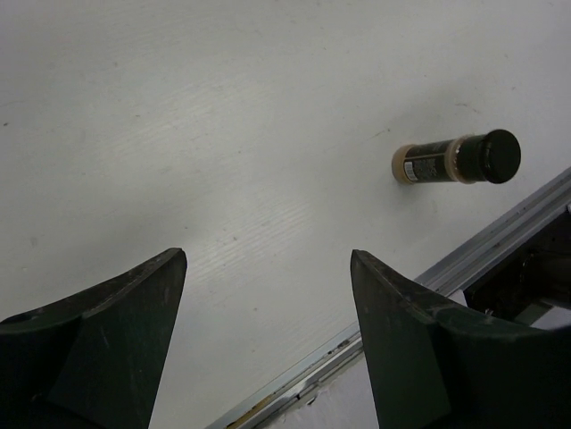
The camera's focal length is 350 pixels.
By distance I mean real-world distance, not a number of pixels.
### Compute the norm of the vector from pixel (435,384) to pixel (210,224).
approximately 23.7 centimeters

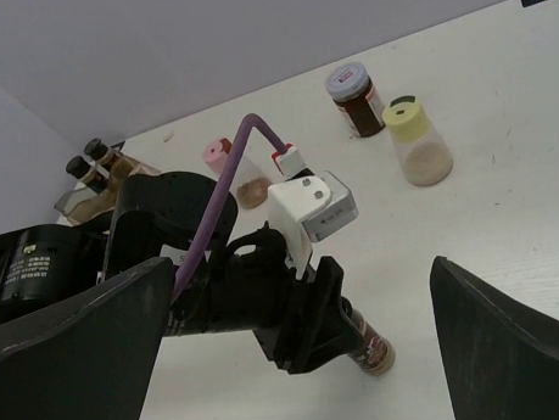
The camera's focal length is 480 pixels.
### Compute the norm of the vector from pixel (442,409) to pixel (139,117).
approximately 90.0 centimeters

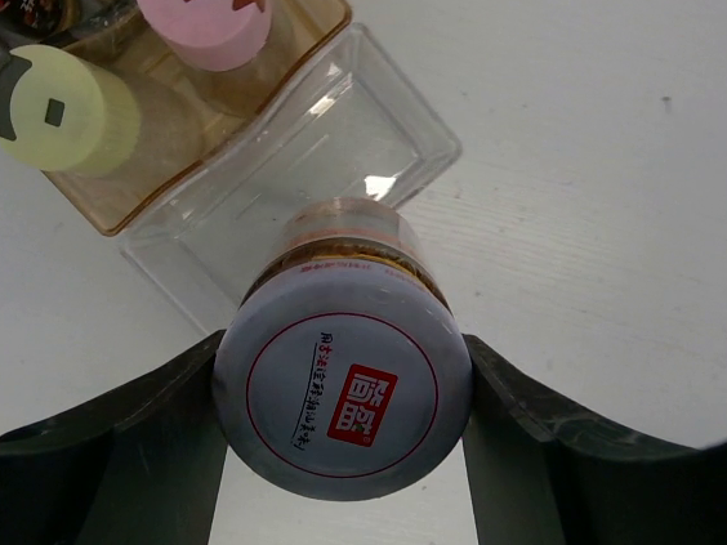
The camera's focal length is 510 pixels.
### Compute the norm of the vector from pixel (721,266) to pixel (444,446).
approximately 30.3 centimeters

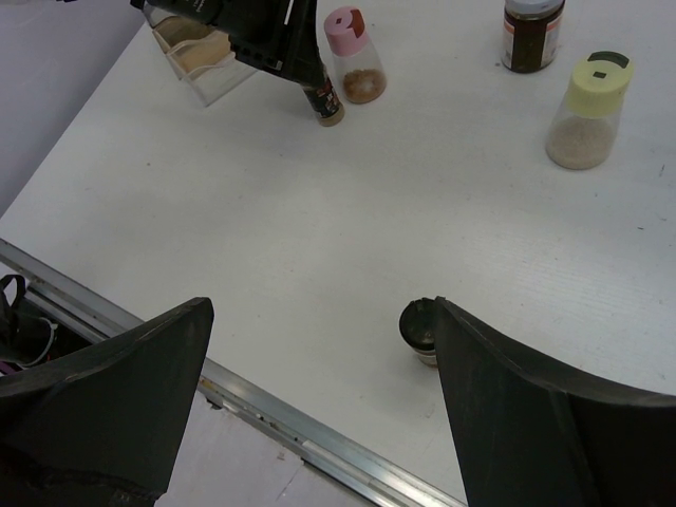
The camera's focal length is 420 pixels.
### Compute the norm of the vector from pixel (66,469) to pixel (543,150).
approximately 50.0 centimeters

